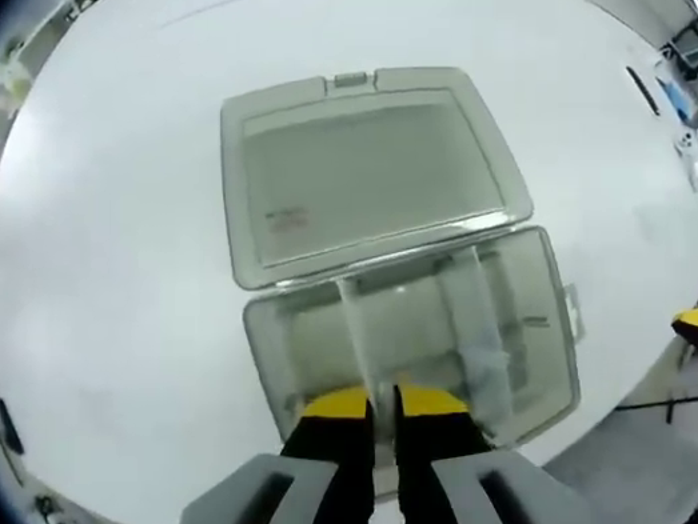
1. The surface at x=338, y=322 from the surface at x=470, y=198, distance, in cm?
10.8 cm
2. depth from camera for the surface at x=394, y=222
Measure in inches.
6.0 in
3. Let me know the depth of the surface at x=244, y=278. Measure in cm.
12.9 cm
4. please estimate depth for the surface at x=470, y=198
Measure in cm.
15.4 cm
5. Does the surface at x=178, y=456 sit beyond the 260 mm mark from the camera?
no
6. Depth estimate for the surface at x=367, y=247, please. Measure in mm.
144 mm
